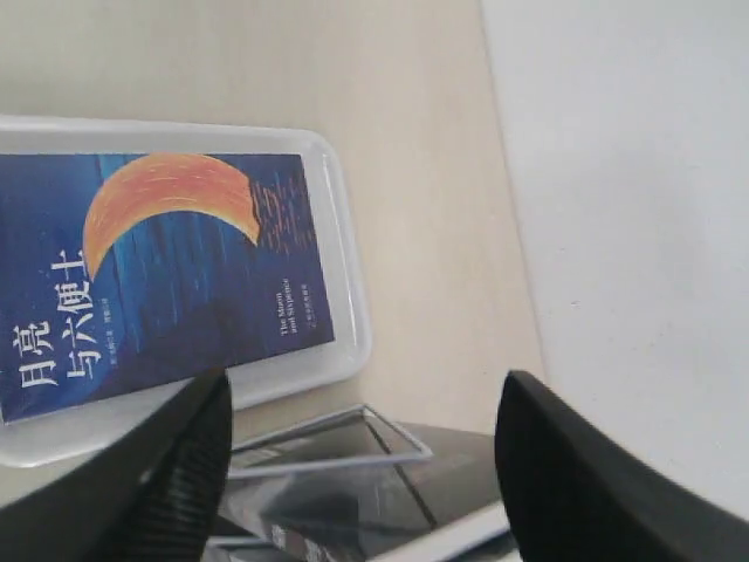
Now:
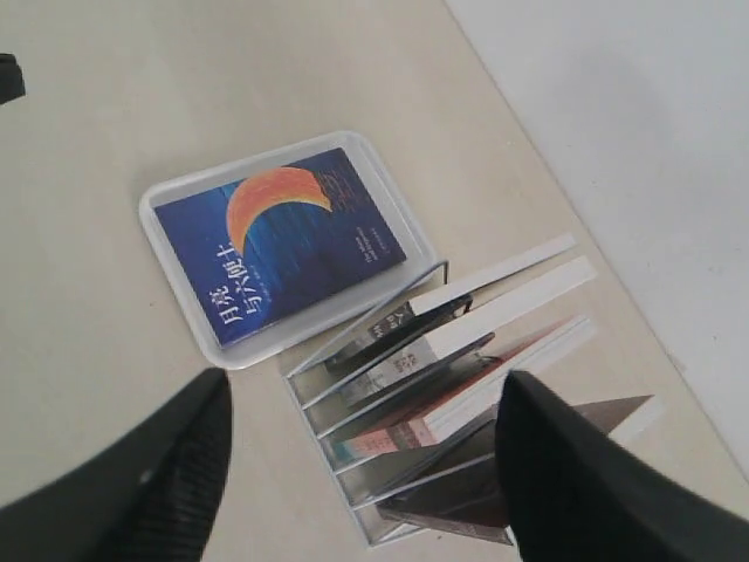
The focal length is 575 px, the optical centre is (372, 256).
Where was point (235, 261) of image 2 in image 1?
[79, 285]
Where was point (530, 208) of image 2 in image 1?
[494, 310]
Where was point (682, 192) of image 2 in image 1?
[683, 374]
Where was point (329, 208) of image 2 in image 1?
[254, 240]
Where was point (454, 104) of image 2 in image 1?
[451, 147]
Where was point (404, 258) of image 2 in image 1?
[331, 339]
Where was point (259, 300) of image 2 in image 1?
[95, 358]
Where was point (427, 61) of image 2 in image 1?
[438, 79]
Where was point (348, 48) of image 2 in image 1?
[350, 20]
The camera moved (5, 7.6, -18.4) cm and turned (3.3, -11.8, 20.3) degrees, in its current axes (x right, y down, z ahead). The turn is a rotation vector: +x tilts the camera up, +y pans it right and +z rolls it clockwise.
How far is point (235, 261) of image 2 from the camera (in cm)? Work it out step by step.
Same point in image 1: (79, 285)
Lens distortion: small
With the camera's turn undone = (79, 285) rotated by (-3.3, 11.8, -20.3) degrees = (243, 388)
Parallax in y = 388 - 261 = 127 px
Pixels from centre = 388 - 256 = 132 px
Depth = (focal length × move down - pixels from centre × move ahead) / parallax = (575 × 7.6 - 132 × (-18.4)) / 127 = (4370 - (-2428.8)) / 127 = 6798.8 / 127 = 53.5 cm
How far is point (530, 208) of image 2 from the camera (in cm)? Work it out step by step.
Same point in image 1: (494, 310)
Lens distortion: small
With the camera's turn undone = (494, 310) rotated by (-3.3, 11.8, -20.3) degrees = (642, 277)
Parallax in x = 642 - 530 = 112 px
Pixels from centre = 642 - 372 = 270 px
Depth = (focal length × move right - pixels from centre × move ahead) / parallax = (575 × 5 - 270 × (-18.4)) / 112 = (2875 - (-4968)) / 112 = 7843 / 112 = 70.0 cm
